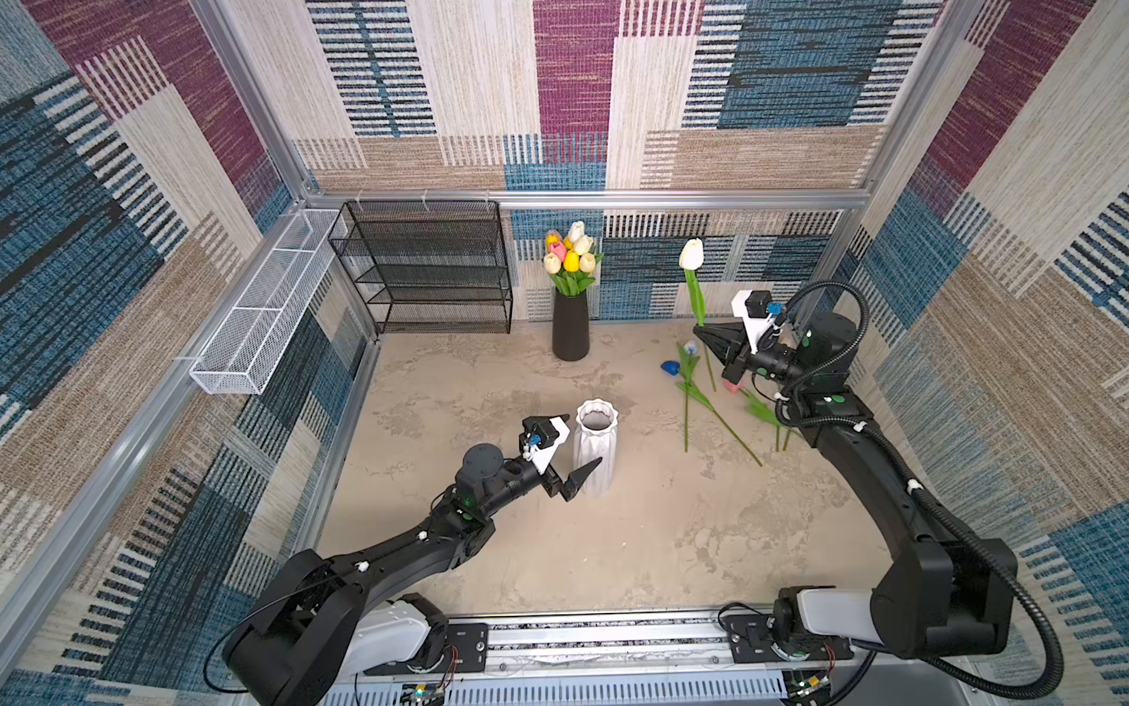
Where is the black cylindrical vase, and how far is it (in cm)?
(571, 316), 108.0 cm
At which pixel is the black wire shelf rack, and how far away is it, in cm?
(460, 281), 117.2 cm
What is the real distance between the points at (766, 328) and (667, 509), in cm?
44.7
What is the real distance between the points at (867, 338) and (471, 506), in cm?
93.4
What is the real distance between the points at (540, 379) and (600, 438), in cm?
38.7
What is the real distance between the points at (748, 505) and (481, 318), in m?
0.822
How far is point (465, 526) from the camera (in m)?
0.630
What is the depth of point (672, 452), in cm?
98.3
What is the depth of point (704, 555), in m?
0.849
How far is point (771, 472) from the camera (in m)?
0.960
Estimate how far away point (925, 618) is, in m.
0.419
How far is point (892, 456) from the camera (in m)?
0.517
